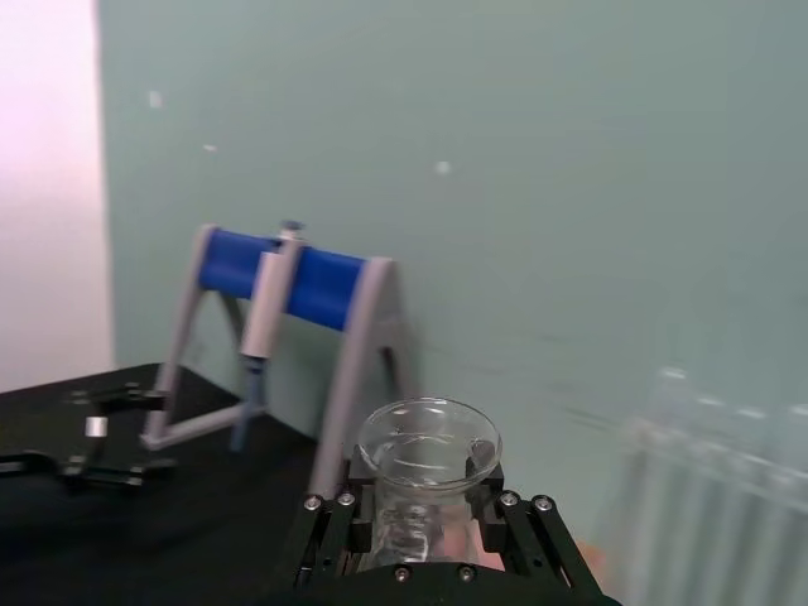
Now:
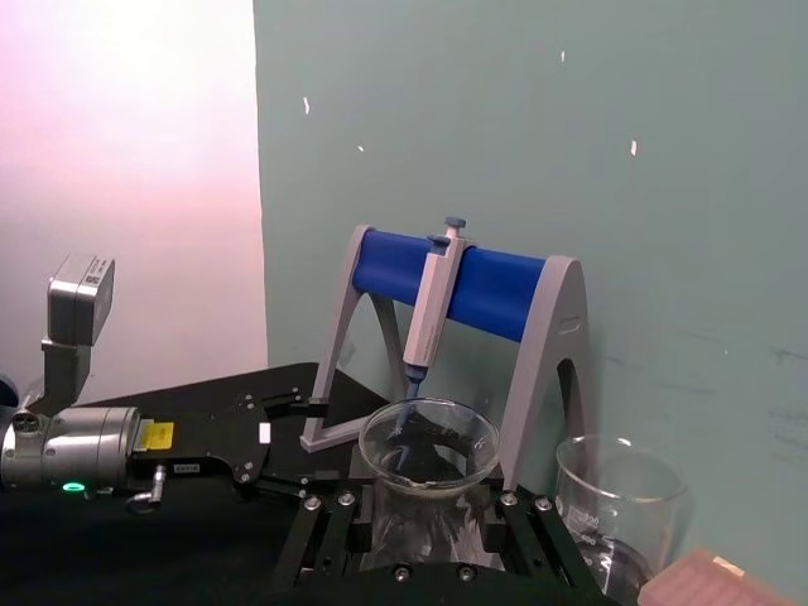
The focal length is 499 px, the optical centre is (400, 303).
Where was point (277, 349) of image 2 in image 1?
[125, 347]
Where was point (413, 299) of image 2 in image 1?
[252, 295]
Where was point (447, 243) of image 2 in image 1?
[282, 243]
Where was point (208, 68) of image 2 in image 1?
[39, 45]
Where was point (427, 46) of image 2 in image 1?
[274, 55]
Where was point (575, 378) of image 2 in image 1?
[396, 363]
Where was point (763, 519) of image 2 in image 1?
[537, 470]
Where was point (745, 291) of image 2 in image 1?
[523, 288]
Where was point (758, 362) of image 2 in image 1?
[532, 346]
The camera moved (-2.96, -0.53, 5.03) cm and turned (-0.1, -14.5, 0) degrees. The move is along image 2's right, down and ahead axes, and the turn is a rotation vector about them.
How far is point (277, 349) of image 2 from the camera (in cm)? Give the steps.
Same point in image 1: (125, 347)
Lens distortion: small
Without the rotation = (125, 347) rotated by (0.1, 14.5, 0) degrees = (272, 342)
Parallax in y = 342 - 349 = -7 px, too small to triangulate
Depth ≈ 110.0 cm
